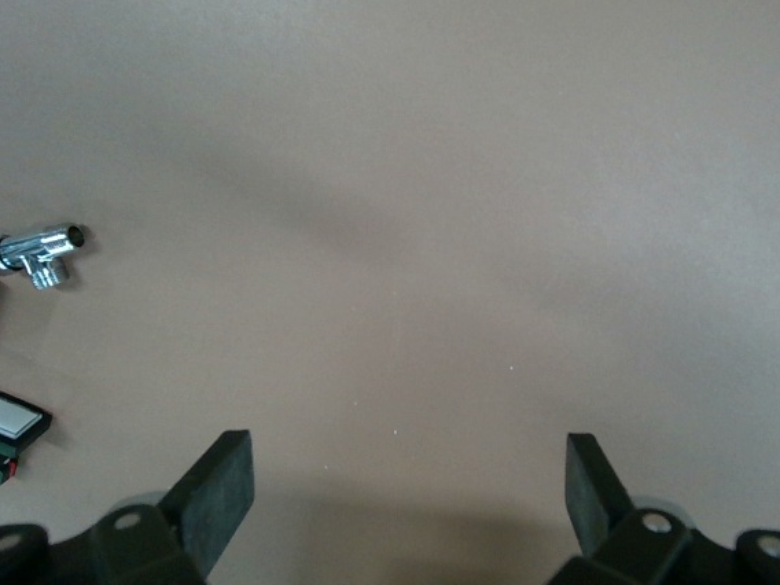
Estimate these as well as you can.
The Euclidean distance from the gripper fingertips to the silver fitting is 31.0 centimeters.
